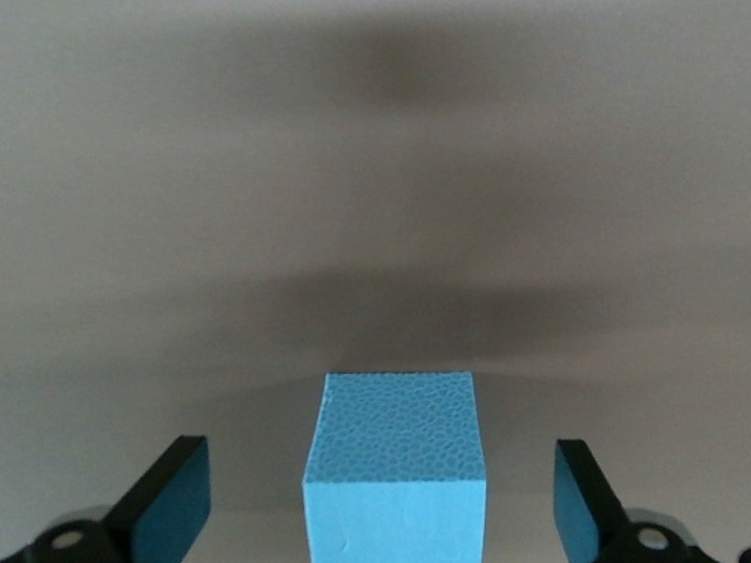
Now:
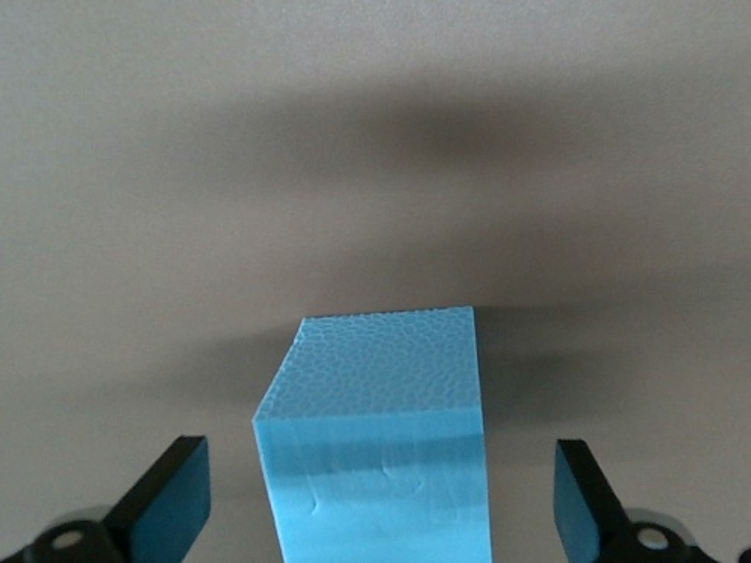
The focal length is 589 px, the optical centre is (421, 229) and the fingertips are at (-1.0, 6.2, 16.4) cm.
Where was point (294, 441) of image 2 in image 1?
[336, 501]
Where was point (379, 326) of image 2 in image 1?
[394, 388]
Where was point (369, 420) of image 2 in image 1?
[398, 487]
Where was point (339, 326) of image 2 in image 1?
[360, 385]
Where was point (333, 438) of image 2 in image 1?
[367, 499]
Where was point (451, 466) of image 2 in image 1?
[458, 521]
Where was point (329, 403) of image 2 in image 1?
[363, 469]
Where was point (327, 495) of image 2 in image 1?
[356, 538]
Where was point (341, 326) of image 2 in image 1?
[362, 385]
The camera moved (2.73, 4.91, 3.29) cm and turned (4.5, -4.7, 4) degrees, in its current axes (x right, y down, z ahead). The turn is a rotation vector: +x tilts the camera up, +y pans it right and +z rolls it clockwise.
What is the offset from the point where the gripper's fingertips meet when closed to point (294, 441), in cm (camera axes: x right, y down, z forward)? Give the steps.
Match in image 1: (336, 501)
Lens distortion: small
Corrected for the turn = (336, 501) rotated by (-4.5, 4.7, -4) degrees = (404, 561)
Shift in y = 561 − 441 = 120 px
Pixels from centre = 561 − 229 = 332 px
Depth = (focal length × move down − pixels from centre × move ahead) / shift = (589 × 4.91 − 332 × 3.29) / 120 = (2891.99 − 1092.28) / 120 = 1799.71 / 120 = 15.0 cm
Right of the camera = (x − centre x) × depth / focal length = (294 − 421) × 15.0 / 589 = -3.2 cm
Down from the camera = (y − centre y) × depth / focal length = (441 − 229) × 15.0 / 589 = 5.4 cm
From the fingertips = (right, down, depth) − fingertips = (-3.2, 5.4, 15.0) − (-1.0, 6.2, 16.4) = (-2.2, -0.8, -1.4) cm
If I closed now, would that point be between the fingertips? maybe
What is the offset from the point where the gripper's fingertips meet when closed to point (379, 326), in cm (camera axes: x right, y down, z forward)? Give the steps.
Match in image 1: (394, 388)
Lens distortion: small
Corrected for the turn = (394, 388) rotated by (-4.5, 4.7, -4) degrees = (455, 439)
Shift in y = 439 − 326 = 113 px
Pixels from centre = 439 − 229 = 210 px
Depth = (focal length × move down − pixels from centre × move ahead) / shift = (589 × 4.91 − 210 × 3.29) / 113 = (2891.99 − 690.9) / 113 = 2201.09 / 113 = 19.5 cm
Right of the camera = (x − centre x) × depth / focal length = (379 − 421) × 19.5 / 589 = -1.4 cm
Down from the camera = (y − centre y) × depth / focal length = (326 − 229) × 19.5 / 589 = 3.2 cm
From the fingertips = (right, down, depth) − fingertips = (-1.4, 3.2, 19.5) − (-1.0, 6.2, 16.4) = (-0.4, -3.0, 3.1) cm
If I closed now, would that point be between the fingertips? no
